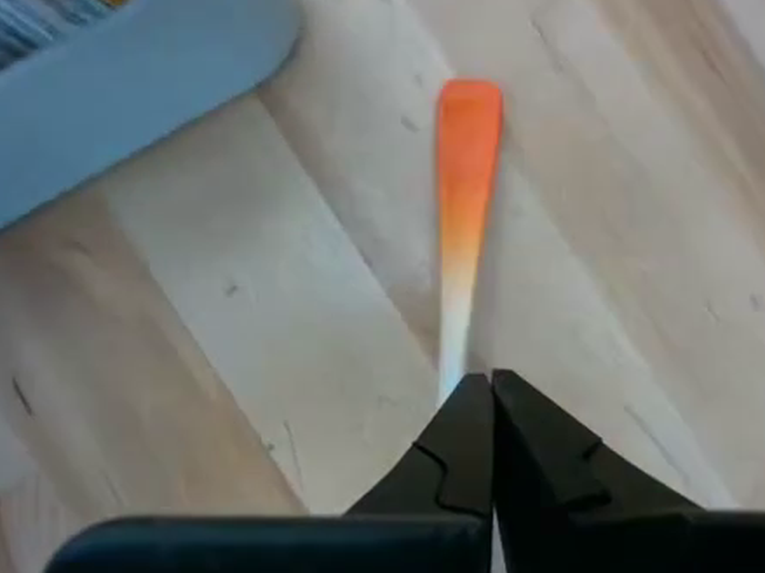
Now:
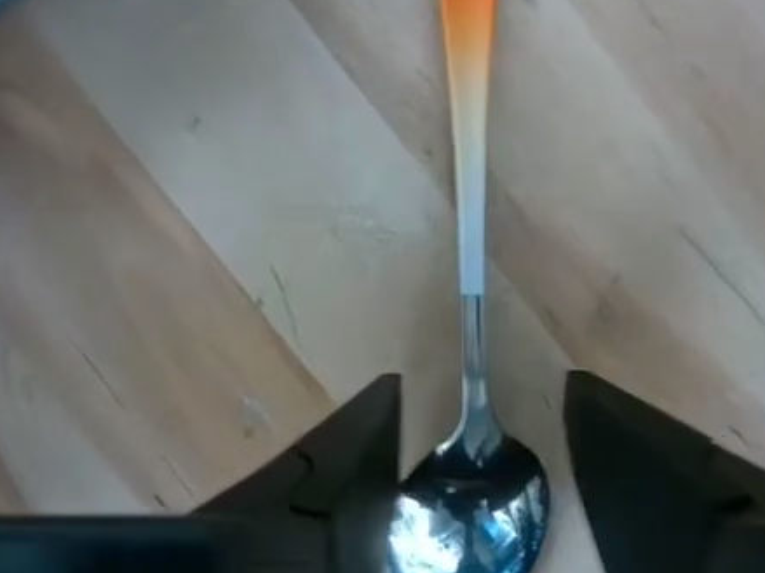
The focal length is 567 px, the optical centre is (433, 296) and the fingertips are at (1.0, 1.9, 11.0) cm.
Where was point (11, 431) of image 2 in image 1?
[32, 549]
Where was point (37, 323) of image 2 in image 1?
[71, 451]
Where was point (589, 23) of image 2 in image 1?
[562, 232]
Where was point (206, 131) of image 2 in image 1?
[242, 298]
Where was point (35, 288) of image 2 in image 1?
[74, 421]
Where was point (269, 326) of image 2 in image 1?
[275, 467]
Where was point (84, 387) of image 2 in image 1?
[102, 508]
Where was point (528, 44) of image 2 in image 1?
[513, 246]
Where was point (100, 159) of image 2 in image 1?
[148, 316]
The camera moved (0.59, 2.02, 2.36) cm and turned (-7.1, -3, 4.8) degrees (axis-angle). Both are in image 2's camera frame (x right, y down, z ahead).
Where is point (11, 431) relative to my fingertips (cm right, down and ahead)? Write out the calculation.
Match in image 1: (32, 549)
Lens distortion: small
With the camera's turn undone = (32, 549) rotated by (7.1, 3, -4.8) degrees = (110, 490)
Disparity in x = 110 - 11 = 99 px
Pixels from centre = 110 - 433 = -323 px
Depth = (focal length · move right - pixels from centre · move ahead) / disparity = (567 · 0.59 - (-323) · 2.36) / 99 = (334.53 - (-762.28)) / 99 = 1096.81 / 99 = 11.1 cm
Right of the camera = (x - centre x) · depth / focal length = (11 - 433) · 11.1 / 567 = -8.3 cm
Down from the camera = (y - centre y) · depth / focal length = (431 - 296) · 11.1 / 567 = 2.6 cm
Offset = (right, down, depth) - fingertips = (-8.3, 2.6, 11.1) - (1.0, 1.9, 11.0) = (-9.3, 0.7, 0.1) cm
Between the fingers? no
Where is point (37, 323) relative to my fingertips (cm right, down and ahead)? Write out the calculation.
Match in image 1: (71, 451)
Lens distortion: small
With the camera's turn undone = (71, 451) rotated by (7.1, 3, -4.8) degrees = (131, 401)
Disparity in x = 131 - 37 = 94 px
Pixels from centre = 131 - 433 = -302 px
Depth = (focal length · move right - pixels from centre · move ahead) / disparity = (567 · 0.59 - (-302) · 2.36) / 94 = (334.53 - (-712.72)) / 94 = 1047.25 / 94 = 11.1 cm
Right of the camera = (x - centre x) · depth / focal length = (37 - 433) · 11.1 / 567 = -7.8 cm
Down from the camera = (y - centre y) · depth / focal length = (323 - 296) · 11.1 / 567 = 0.5 cm
Offset = (right, down, depth) - fingertips = (-7.8, 0.5, 11.1) - (1.0, 1.9, 11.0) = (-8.8, -1.4, 0.1) cm
Between the fingers? no
